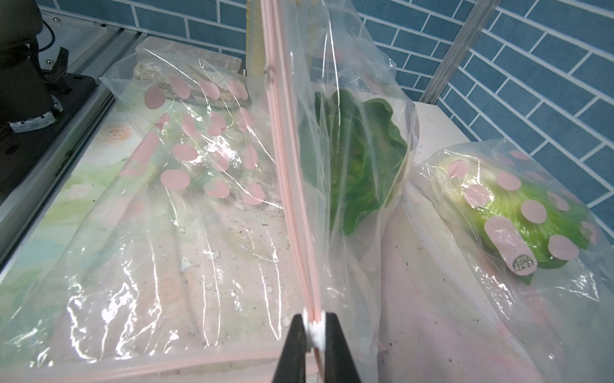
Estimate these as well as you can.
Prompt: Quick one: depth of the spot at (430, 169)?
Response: The spot at (430, 169) has a depth from the camera of 31.6 cm.

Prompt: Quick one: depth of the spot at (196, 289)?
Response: From the lens, the spot at (196, 289) is about 19.5 cm away.

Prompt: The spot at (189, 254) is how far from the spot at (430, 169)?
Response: As the crow flies, the spot at (430, 169) to the spot at (189, 254) is 31.7 cm.

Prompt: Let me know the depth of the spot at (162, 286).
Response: The distance from the camera to the spot at (162, 286) is 19.0 cm.

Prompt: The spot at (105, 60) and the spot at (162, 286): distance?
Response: The actual distance between the spot at (105, 60) and the spot at (162, 286) is close to 38.6 cm.

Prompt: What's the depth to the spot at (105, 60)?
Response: The depth of the spot at (105, 60) is 37.1 cm.

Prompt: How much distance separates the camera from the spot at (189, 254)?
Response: The spot at (189, 254) appears at a camera distance of 21.2 cm.

